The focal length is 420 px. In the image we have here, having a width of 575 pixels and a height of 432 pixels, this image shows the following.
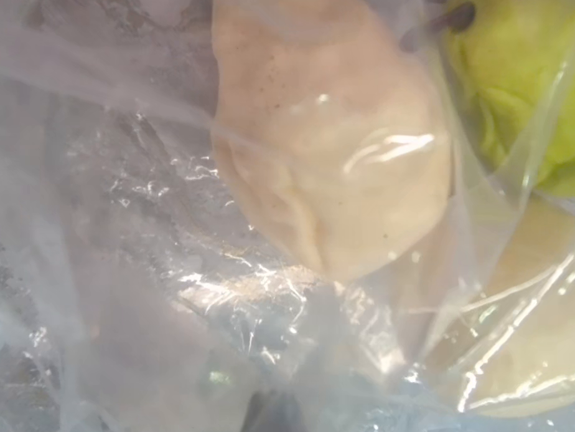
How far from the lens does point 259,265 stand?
165 mm

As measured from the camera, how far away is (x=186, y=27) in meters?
0.13

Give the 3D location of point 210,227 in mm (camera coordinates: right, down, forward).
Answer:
(-29, 3, 156)

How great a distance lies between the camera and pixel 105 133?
0.14 m

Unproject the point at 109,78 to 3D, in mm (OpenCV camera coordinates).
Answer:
(-59, -43, 133)

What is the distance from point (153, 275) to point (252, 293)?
39mm

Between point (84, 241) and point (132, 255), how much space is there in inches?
0.68

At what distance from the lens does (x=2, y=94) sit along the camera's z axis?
127 mm

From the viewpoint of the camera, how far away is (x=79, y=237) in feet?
0.49

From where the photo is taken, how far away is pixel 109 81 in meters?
0.13

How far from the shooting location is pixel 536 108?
11.9cm

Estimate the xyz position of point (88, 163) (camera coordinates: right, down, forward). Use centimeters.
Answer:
(-6.8, -1.7, 14.0)

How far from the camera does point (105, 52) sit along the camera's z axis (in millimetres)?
130

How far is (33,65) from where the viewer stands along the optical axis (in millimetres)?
126
